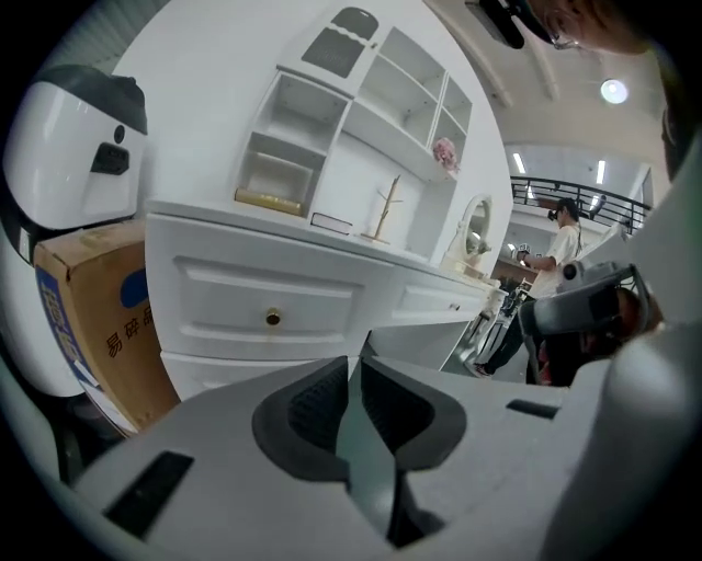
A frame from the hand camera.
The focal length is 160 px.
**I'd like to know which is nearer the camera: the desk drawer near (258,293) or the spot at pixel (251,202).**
the desk drawer near (258,293)

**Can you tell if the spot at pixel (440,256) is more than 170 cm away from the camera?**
no

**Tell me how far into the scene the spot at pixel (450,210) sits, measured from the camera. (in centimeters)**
82.4 cm

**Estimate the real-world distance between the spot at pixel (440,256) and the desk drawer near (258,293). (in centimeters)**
136.9 cm

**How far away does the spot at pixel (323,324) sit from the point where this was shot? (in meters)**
0.278 m

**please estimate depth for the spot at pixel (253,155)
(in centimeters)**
48.3 cm

